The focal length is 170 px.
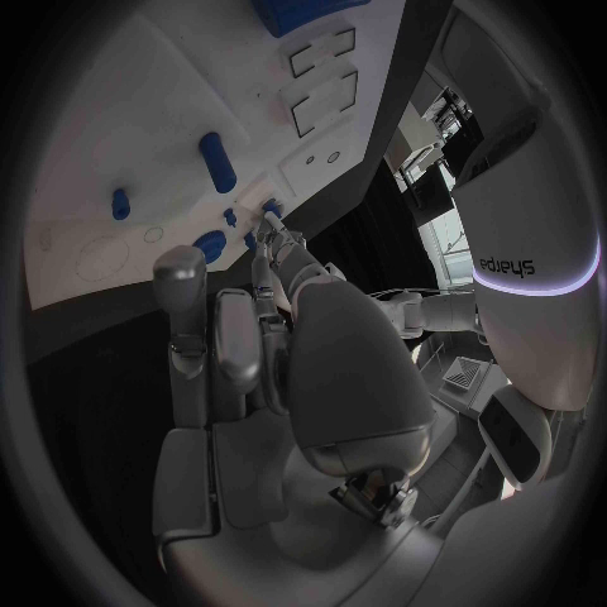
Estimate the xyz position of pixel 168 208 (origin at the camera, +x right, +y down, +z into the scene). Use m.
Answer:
(-0.117, -0.068, 0.116)

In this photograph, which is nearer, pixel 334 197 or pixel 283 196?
pixel 283 196

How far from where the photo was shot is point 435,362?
255.6 cm

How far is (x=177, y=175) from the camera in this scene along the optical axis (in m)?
0.097

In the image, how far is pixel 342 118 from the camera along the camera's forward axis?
16.0cm

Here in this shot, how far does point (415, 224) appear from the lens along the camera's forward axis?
4.175 feet

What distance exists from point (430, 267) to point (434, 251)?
224.4cm

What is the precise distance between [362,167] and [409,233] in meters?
1.298

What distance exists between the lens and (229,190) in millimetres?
101

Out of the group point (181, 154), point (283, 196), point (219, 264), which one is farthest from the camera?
point (219, 264)

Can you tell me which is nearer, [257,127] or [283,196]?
[257,127]

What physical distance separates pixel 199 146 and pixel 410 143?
65.15 inches

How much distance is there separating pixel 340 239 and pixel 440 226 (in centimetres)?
271.0

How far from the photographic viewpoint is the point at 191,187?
118 millimetres

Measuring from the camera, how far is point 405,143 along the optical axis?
3.356 feet

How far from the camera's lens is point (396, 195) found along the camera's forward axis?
1284mm

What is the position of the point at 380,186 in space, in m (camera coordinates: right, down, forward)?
(0.742, -0.854, 1.316)

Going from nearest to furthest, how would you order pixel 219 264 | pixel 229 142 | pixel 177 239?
pixel 229 142 → pixel 177 239 → pixel 219 264

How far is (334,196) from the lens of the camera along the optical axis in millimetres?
430

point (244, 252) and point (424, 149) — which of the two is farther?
point (424, 149)

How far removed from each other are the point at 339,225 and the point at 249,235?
1231mm

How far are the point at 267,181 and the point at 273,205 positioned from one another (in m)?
0.052

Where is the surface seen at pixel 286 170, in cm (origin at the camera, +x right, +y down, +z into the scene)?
(-1.7, -13.9, 19.6)
